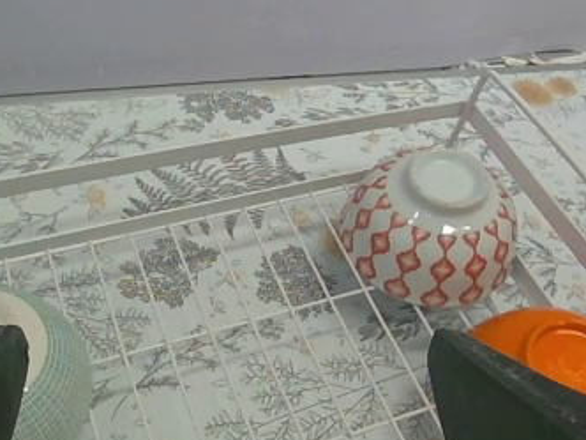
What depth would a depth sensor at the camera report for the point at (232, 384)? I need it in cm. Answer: ~42.8 cm.
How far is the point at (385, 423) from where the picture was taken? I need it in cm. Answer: ~43.1 cm.
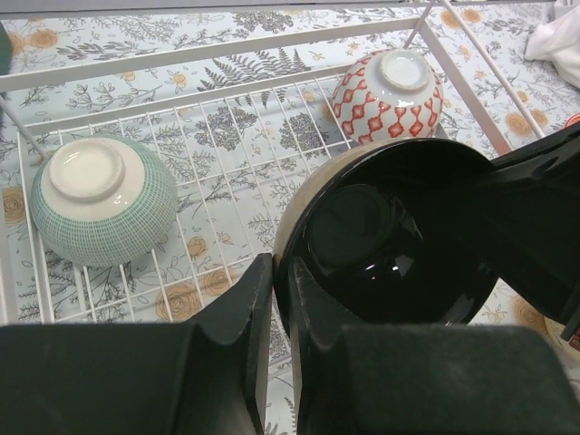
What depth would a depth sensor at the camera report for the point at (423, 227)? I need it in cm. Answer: ~18.5 cm.
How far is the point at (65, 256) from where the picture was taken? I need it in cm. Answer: ~26.4 cm.
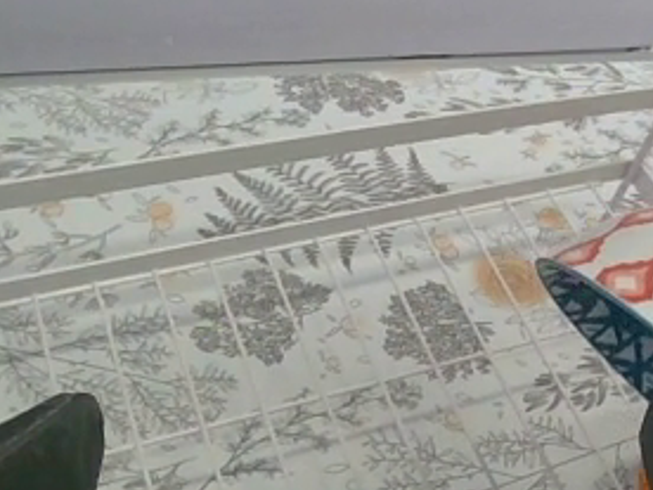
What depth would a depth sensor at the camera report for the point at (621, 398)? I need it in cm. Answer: ~46.0 cm.
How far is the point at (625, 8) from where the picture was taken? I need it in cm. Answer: ~67.7 cm.
